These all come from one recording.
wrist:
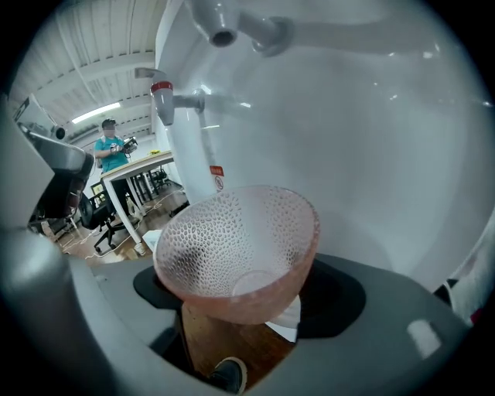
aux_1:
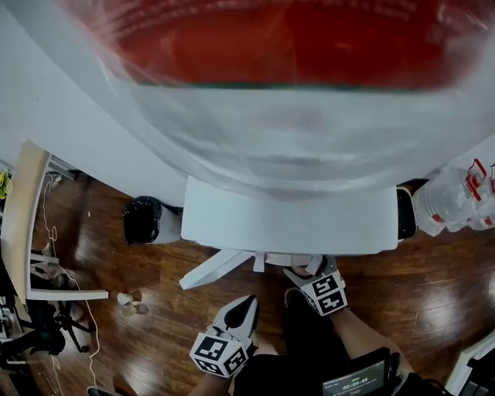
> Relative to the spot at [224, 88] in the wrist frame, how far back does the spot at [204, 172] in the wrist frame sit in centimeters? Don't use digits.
Eight centimetres.
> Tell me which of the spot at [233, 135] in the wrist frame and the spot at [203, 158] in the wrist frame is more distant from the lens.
The spot at [203, 158] in the wrist frame.
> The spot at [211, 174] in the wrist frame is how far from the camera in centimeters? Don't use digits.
Sixteen centimetres.
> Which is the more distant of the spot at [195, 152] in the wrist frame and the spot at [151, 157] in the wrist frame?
The spot at [151, 157] in the wrist frame.
